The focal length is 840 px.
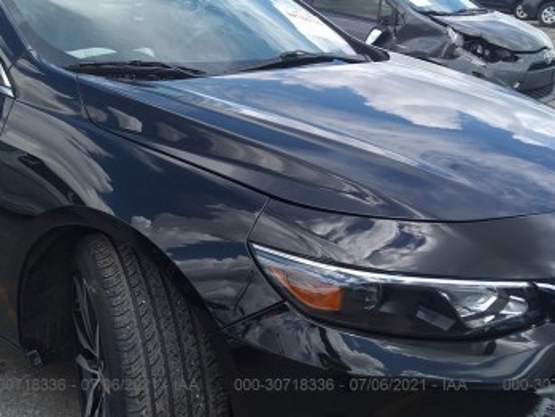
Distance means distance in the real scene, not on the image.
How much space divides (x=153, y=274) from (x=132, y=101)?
489 mm

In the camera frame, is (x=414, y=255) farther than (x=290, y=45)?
No

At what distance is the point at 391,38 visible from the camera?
4.22 meters

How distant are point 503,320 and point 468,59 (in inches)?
255

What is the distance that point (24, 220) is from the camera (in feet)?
7.71

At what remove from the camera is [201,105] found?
2.28 m

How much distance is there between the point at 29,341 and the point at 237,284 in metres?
0.97

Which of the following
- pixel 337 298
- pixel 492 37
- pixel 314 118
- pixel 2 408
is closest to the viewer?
pixel 337 298

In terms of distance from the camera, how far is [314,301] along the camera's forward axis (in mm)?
1815

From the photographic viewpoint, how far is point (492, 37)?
8.13m

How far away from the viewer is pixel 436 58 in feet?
25.6

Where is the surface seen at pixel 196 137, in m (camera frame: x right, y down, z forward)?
(-0.21, -0.18, 2.11)

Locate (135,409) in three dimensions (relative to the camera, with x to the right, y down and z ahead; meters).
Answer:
(-0.35, 0.50, 2.08)

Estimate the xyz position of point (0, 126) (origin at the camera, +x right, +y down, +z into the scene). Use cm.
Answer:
(-82, -24, 245)

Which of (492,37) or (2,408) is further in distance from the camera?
(492,37)

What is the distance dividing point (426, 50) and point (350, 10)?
107 centimetres

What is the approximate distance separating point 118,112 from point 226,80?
1.59 feet

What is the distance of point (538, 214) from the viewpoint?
202 cm

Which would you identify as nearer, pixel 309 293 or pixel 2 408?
pixel 309 293

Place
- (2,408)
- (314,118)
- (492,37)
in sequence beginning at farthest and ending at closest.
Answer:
1. (492,37)
2. (2,408)
3. (314,118)

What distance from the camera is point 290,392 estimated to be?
6.02 ft

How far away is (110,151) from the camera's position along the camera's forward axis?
7.12ft

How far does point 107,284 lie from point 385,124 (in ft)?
2.93
